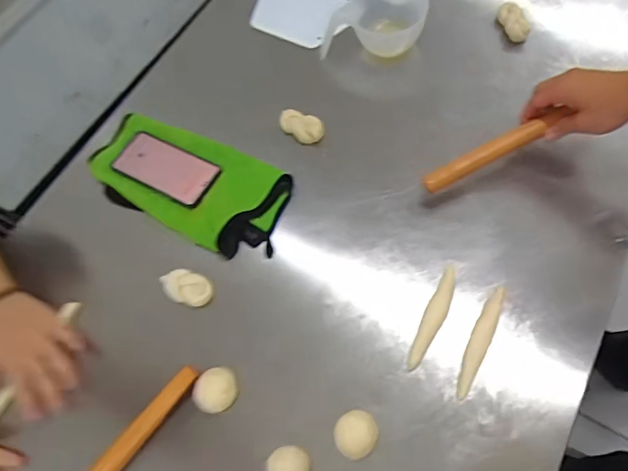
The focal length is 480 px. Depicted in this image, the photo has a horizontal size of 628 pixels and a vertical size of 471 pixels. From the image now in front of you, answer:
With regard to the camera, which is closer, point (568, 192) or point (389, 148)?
point (568, 192)

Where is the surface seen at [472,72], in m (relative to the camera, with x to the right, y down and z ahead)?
(0.243, -0.250, 0.719)

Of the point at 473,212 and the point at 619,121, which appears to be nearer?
the point at 619,121

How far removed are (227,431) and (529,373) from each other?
0.36 m

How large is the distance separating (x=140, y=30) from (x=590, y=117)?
125.8 cm

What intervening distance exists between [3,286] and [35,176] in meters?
0.93

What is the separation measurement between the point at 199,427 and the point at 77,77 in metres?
1.24

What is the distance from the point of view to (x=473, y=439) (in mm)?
520

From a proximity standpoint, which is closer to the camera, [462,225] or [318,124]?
[462,225]

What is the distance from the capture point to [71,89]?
58.65 inches

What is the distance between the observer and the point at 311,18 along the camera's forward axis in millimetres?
797

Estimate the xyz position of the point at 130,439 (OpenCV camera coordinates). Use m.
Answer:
(-0.211, 0.238, 0.579)

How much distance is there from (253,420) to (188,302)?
0.555 feet

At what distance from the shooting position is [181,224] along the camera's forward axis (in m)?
0.68

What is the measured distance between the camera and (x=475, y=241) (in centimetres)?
61.4

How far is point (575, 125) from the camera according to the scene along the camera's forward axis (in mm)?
574

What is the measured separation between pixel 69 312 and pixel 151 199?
0.18m

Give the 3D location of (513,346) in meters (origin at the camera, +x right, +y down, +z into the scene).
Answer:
(0.237, 0.133, 0.555)

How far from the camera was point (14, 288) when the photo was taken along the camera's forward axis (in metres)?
0.65

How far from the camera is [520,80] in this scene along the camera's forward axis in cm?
68.8

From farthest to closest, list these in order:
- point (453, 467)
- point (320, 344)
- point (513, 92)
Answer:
point (513, 92)
point (320, 344)
point (453, 467)

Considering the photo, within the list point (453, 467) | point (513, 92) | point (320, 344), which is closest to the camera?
point (453, 467)

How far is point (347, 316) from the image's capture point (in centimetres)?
61.2
